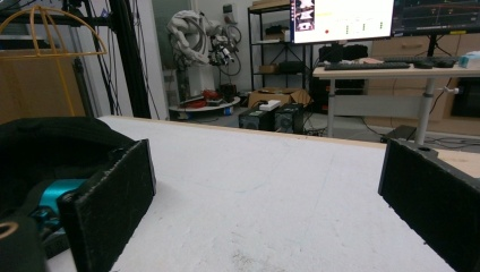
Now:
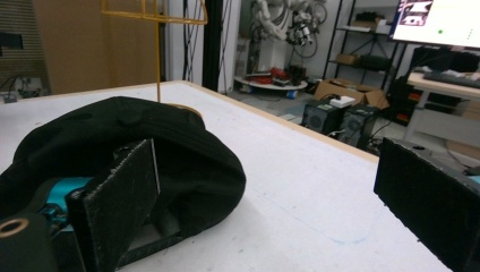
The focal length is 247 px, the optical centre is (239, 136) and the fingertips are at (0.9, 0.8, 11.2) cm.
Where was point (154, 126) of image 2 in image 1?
[54, 128]
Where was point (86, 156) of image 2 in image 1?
out of view
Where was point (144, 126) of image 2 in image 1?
[44, 129]
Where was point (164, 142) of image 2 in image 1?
[67, 139]
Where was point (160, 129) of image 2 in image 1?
[60, 130]
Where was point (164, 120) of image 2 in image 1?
[64, 122]
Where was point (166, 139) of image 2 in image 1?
[69, 137]
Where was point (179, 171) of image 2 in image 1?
[87, 161]
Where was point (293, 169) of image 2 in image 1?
[208, 156]
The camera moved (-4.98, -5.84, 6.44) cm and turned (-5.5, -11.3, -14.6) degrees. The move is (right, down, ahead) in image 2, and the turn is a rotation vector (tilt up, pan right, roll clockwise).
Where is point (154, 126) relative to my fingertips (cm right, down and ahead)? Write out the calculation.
Same point in image 1: (54, 128)
Lens distortion: small
Without the rotation = (54, 128) rotated by (5.5, 11.3, 14.6) degrees = (128, 70)
Shift in y = 70 - 126 = -56 px
Pixels from centre = 70 - 136 = -66 px
Depth = (focal length * move down - pixels from centre * move ahead) / shift = (247 * (-5.84) - (-66) * 6.44) / (-56) = (-1442.48 - (-425.04)) / (-56) = -1017.44 / (-56) = 18.2 cm
Right of the camera = (x - centre x) * depth / focal length = (154 - 239) * 18.2 / 247 = -6.3 cm
Down from the camera = (y - centre y) * depth / focal length = (126 - 136) * 18.2 / 247 = -0.7 cm
From the fingertips = (right, down, depth) - fingertips = (-6.3, -0.7, 18.2) - (0.9, 0.8, 11.2) = (-7.2, -1.5, 7.0) cm
Between the fingers? no
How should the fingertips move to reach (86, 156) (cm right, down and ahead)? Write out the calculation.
Same point in image 1: out of view, so can't triangulate
Depth by eye ≈ 17.2 cm
Right of the camera ≈ -10.8 cm
Down from the camera ≈ 1.5 cm
From the fingertips = (right, down, depth) - fingertips = (-10.8, 1.5, 17.2) - (0.9, 0.8, 11.2) = (-11.7, 0.7, 6.0) cm
Between the fingers? no
